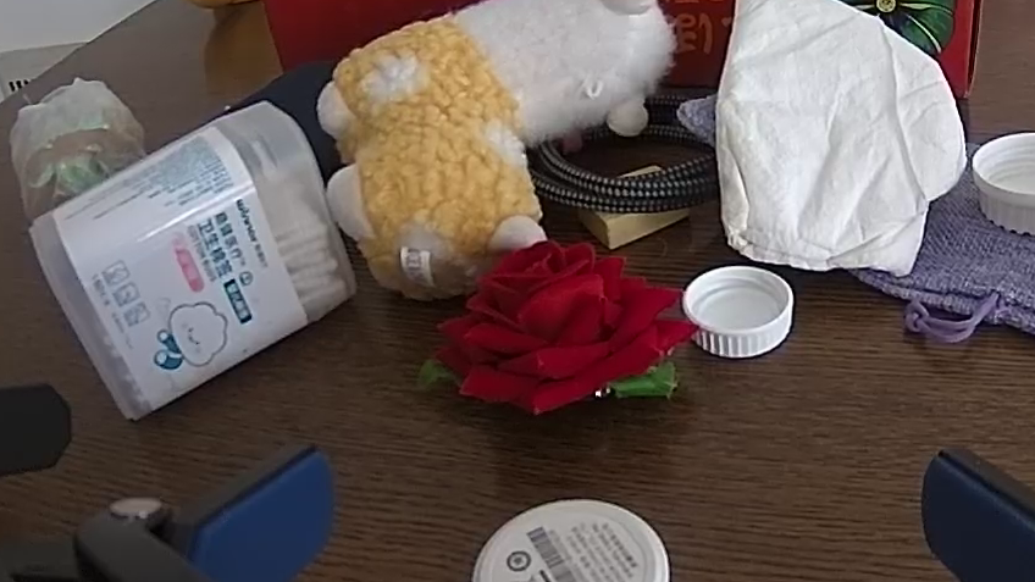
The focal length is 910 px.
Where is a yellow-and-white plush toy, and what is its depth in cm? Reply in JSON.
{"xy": [458, 139], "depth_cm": 25.2}
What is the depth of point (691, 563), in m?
0.188
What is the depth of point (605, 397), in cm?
23.3
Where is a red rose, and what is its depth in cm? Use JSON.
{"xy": [563, 323], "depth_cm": 21.3}
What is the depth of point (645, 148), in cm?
33.3
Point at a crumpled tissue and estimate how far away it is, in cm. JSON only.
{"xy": [825, 139], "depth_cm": 27.1}
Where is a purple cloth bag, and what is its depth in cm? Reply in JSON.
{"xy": [996, 273], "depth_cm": 24.6}
